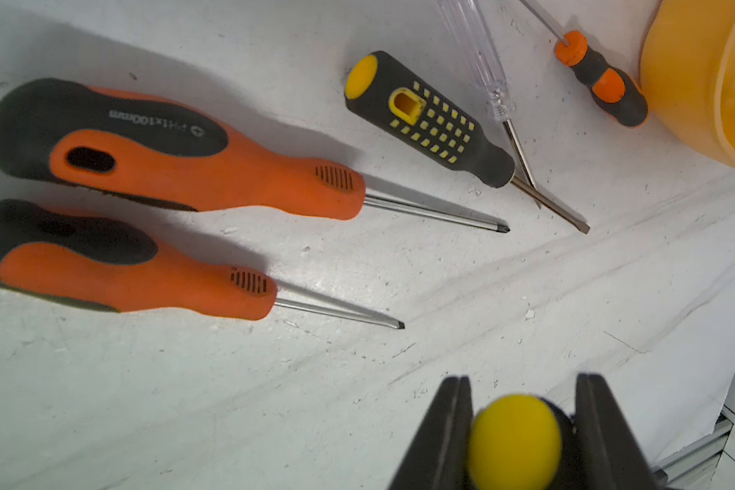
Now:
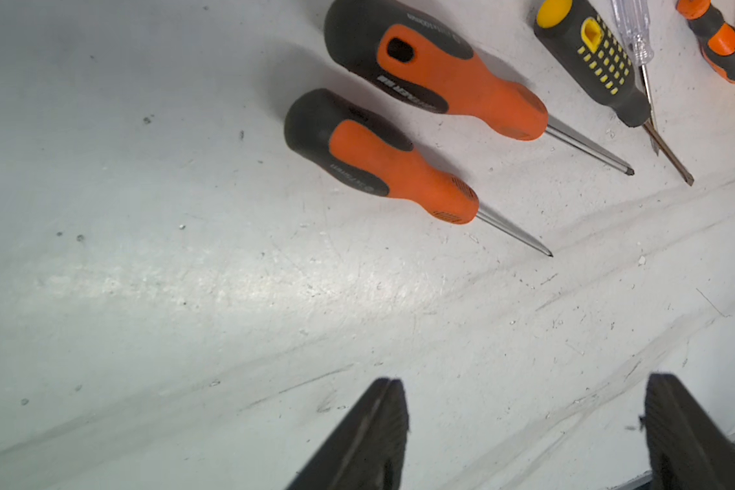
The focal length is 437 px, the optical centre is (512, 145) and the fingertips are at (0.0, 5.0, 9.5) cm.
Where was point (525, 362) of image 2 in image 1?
[380, 437]
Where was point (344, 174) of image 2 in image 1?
[44, 298]
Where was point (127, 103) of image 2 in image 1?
out of view
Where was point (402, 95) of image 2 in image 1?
[126, 199]
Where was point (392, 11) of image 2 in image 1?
[83, 111]
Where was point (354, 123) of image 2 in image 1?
[42, 244]
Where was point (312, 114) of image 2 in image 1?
out of view
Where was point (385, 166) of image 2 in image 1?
[99, 285]
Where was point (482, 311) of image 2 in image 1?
[313, 395]
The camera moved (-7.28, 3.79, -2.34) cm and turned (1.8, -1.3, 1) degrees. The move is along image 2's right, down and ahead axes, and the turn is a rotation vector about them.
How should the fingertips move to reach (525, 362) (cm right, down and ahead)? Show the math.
Match in image 1: (380, 437)
Lens distortion: small
With the camera's turn undone = (380, 437) rotated by (-1.8, 1.3, -1) degrees = (393, 458)
Disparity in x = 393 − 525 = -132 px
Pixels from centre = 393 − 512 = -119 px
Depth = (focal length × move right − pixels from centre × move ahead) ÷ disparity = (437 × (-7.28) − (-119) × (-2.34)) ÷ (-132) = (-3181.36 − 278.46) ÷ (-132) = -3459.82 ÷ (-132) = 26.2 cm
Right of the camera ≈ 0.7 cm
Down from the camera ≈ 12.1 cm
From the fingertips = (right, down, depth) − fingertips = (0.7, 12.1, 26.2) − (0.0, 5.0, 9.5) = (0.7, 7.1, 16.7) cm
Is that point where the fingertips would close? no
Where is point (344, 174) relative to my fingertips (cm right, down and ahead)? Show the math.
Match in image 1: (44, 298)
Lens distortion: small
With the camera's turn undone = (44, 298) rotated by (-1.8, 1.3, -1) degrees = (62, 318)
Disparity in x = 62 − 344 = -282 px
Pixels from centre = 62 − 512 = -450 px
Depth = (focal length × move right − pixels from centre × move ahead) ÷ disparity = (437 × (-7.28) − (-450) × (-2.34)) ÷ (-282) = (-3181.36 − 1053) ÷ (-282) = -4234.36 ÷ (-282) = 15.0 cm
Right of the camera = (x − centre x) × depth ÷ focal length = (344 − 512) × 15.0 ÷ 437 = -5.8 cm
Down from the camera = (y − centre y) × depth ÷ focal length = (174 − 145) × 15.0 ÷ 437 = 1.0 cm
From the fingertips = (right, down, depth) − fingertips = (-5.8, 1.0, 15.0) − (0.0, 5.0, 9.5) = (-5.8, -4.0, 5.5) cm
Is that point where the fingertips would close? no
